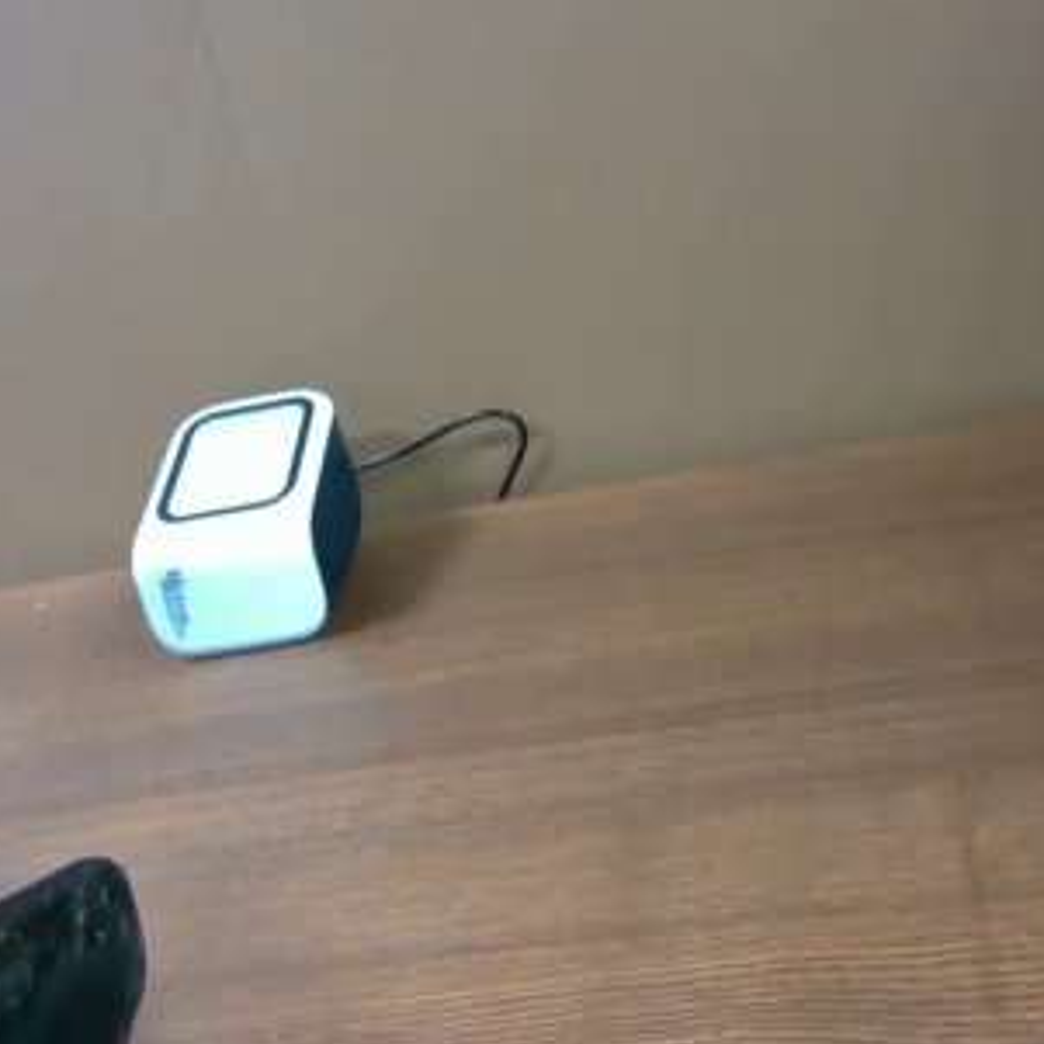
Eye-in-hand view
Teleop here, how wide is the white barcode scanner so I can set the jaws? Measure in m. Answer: About 0.11 m
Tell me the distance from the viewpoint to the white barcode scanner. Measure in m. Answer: About 0.52 m
